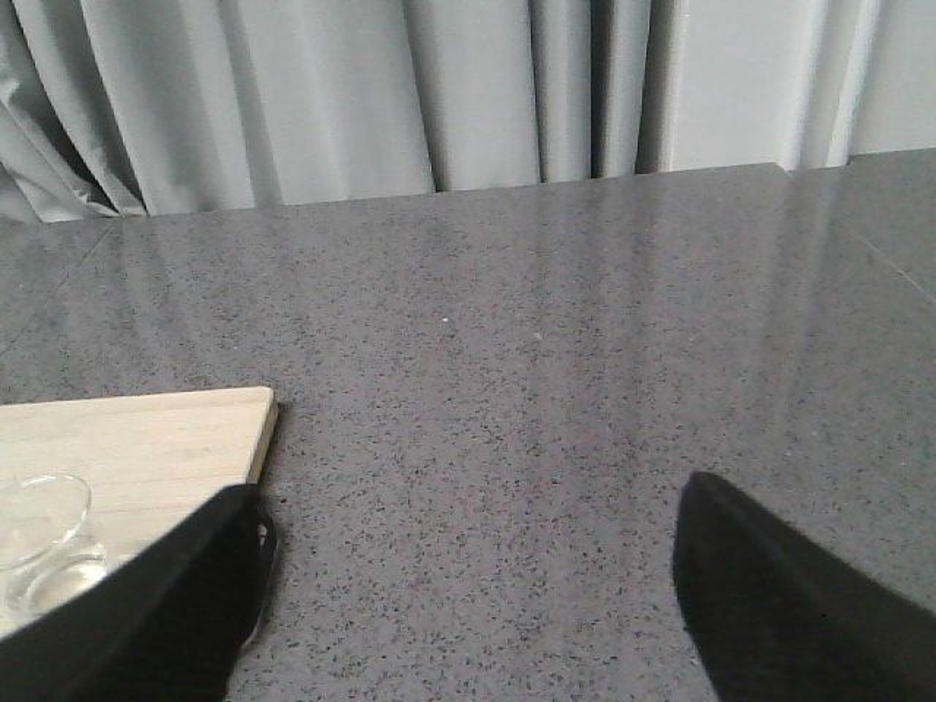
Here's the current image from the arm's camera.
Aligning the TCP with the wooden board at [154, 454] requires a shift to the left.
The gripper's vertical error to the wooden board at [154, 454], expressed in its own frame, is 134 millimetres down.
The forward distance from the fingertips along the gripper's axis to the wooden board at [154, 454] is 260 millimetres.
